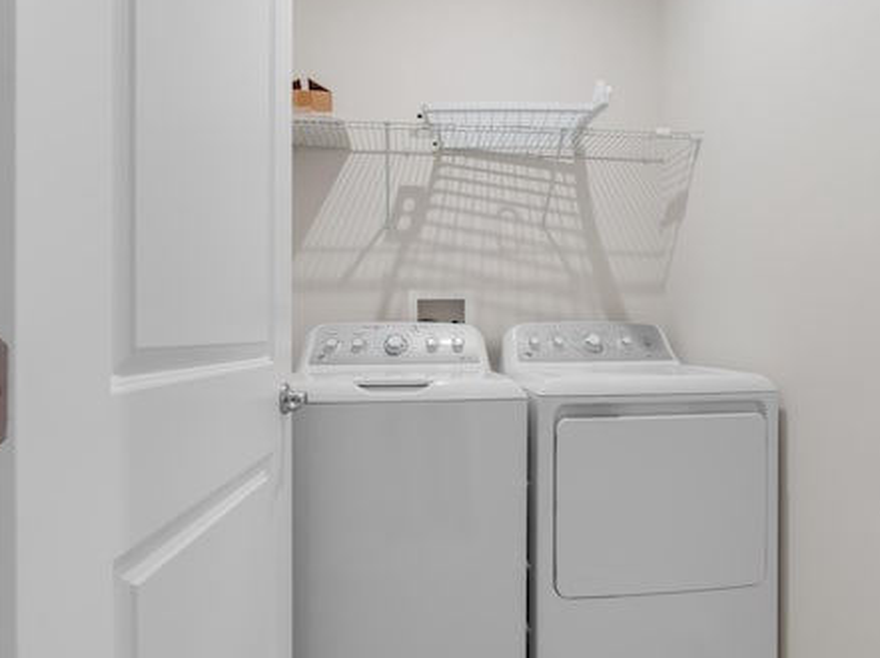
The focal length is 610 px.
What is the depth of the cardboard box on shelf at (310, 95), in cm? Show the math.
Edge pixels: (292, 96), (333, 96)
Actual span ≈ 13.4 cm
Apparent span = 333 - 292 = 41 px
Depth = focal length × actual span / apparent span = 610 × 13.4 / 41 = 199.4 cm
